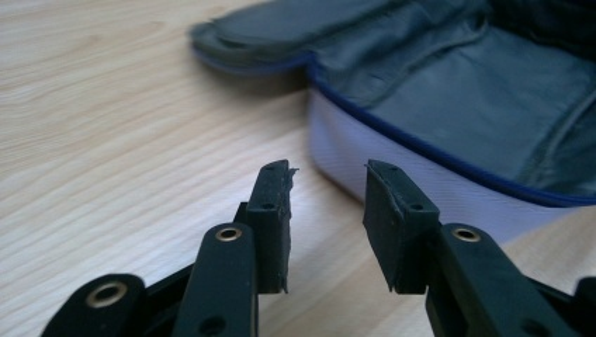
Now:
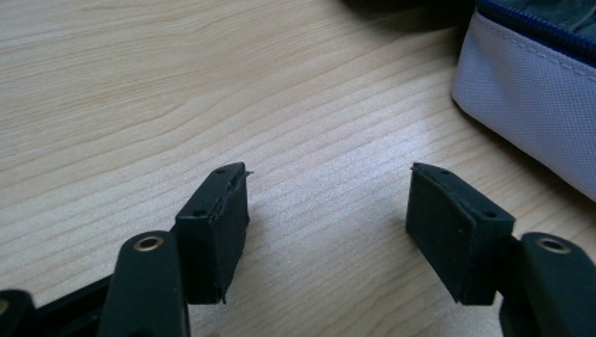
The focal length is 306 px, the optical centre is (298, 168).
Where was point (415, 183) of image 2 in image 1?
on the gripper
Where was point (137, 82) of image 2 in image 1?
out of view
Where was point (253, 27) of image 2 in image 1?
[93, 95]
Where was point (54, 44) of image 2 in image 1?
out of view
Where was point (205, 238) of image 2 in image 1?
on the gripper
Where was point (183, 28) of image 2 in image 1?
[14, 99]
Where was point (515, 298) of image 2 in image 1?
on the gripper
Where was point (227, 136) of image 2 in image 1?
[44, 212]
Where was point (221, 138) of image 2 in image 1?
[37, 214]
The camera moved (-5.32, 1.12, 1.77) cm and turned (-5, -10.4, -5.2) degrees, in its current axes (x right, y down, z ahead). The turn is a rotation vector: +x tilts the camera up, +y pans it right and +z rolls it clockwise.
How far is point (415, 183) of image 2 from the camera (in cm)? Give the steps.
In image 1: it moves with the camera, so can't triangulate
Estimated depth ≈ 8.7 cm
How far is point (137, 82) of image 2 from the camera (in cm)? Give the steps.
In image 1: out of view, so can't triangulate
Estimated depth ≈ 14.3 cm
